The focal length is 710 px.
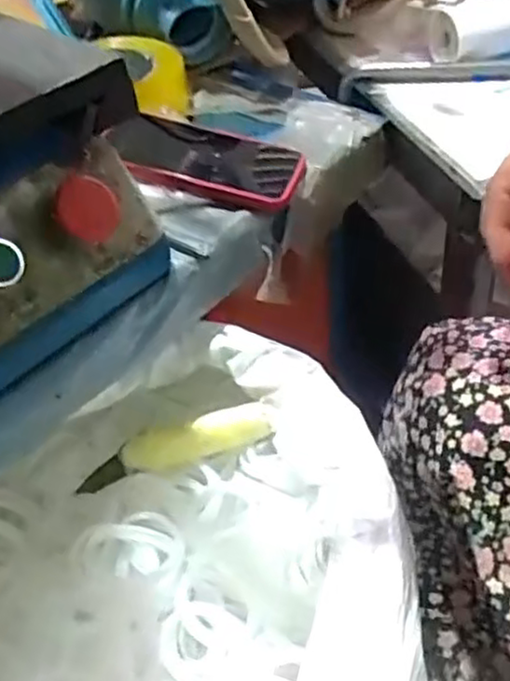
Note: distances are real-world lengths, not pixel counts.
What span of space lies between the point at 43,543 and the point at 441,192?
435 millimetres

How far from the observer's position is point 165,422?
62.9cm

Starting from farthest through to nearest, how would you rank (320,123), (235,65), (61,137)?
(235,65), (320,123), (61,137)

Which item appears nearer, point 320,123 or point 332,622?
point 332,622

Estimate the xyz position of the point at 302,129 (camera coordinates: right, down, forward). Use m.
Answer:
(0.044, -0.191, 0.641)

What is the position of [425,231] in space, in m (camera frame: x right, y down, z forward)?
(0.239, -0.151, 0.981)

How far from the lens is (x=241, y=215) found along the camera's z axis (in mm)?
560

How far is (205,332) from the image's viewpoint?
581 millimetres

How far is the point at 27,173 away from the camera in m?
0.456

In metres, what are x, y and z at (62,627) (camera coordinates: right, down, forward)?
(-0.124, 0.185, 0.456)

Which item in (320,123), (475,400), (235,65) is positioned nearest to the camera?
(475,400)

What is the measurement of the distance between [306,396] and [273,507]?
0.088 meters

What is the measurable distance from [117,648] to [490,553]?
251 mm

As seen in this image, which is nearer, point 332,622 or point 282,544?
point 332,622

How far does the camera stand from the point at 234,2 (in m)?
0.635

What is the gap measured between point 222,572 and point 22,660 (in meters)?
0.144

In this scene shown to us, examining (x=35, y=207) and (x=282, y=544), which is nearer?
(x=35, y=207)

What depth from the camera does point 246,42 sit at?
66.0 centimetres

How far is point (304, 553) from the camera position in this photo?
1.706 feet

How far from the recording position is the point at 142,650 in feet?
1.550

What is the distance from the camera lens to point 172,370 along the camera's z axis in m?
0.570

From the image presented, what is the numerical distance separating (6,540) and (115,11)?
51.5 cm

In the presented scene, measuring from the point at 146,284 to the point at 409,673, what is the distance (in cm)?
30.2
